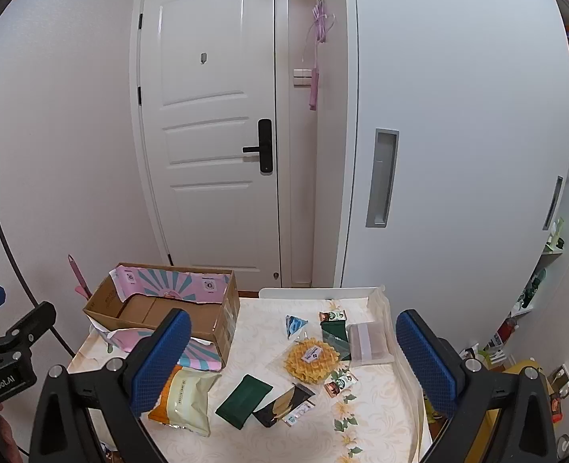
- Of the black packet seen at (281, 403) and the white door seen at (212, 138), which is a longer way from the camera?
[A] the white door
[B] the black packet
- A
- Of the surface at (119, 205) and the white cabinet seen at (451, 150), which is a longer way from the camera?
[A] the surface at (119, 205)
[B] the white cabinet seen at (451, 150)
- A
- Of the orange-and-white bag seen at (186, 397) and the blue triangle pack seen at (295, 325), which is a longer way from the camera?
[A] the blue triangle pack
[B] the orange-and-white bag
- A
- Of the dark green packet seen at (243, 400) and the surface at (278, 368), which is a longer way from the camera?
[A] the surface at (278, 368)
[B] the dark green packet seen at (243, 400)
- A
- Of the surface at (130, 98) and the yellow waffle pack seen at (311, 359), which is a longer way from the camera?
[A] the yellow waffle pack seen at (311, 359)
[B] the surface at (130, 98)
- B
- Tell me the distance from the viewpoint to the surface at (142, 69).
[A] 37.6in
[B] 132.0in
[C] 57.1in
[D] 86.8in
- A
